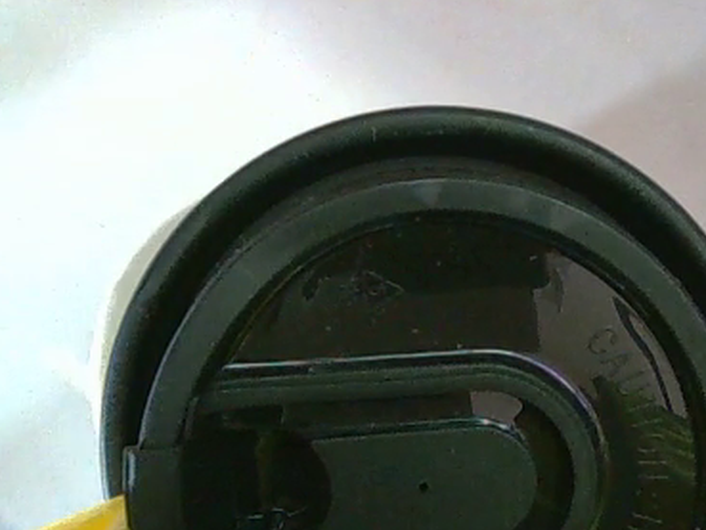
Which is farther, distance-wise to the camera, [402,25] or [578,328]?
[402,25]

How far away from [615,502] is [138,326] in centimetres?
6.0

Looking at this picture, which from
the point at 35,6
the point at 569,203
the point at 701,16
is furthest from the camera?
the point at 35,6

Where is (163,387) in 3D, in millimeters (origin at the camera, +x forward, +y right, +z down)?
(86, -21, 14)

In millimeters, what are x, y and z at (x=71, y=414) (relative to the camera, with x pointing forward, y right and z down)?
(280, -100, 54)

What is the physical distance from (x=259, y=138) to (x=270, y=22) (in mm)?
42

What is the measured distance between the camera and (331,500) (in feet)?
0.282

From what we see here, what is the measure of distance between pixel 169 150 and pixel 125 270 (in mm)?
46

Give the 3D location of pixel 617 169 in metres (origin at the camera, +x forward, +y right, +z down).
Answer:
(0.087, 0.031, -0.011)

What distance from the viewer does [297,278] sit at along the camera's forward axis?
87 mm

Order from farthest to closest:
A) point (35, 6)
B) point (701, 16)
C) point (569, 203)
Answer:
1. point (35, 6)
2. point (701, 16)
3. point (569, 203)

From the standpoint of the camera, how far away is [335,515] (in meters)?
0.086

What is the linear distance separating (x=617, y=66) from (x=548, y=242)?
0.193m

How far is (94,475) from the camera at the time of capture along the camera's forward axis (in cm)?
27.9

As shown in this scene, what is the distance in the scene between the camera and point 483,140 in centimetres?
8.9

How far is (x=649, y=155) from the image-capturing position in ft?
0.813

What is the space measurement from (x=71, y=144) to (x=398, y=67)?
0.121 metres

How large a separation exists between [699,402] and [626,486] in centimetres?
1.3

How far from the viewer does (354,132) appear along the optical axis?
0.091 meters

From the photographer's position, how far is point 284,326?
0.087m

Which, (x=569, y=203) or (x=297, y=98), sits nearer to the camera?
(x=569, y=203)

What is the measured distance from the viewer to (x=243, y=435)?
8.7cm
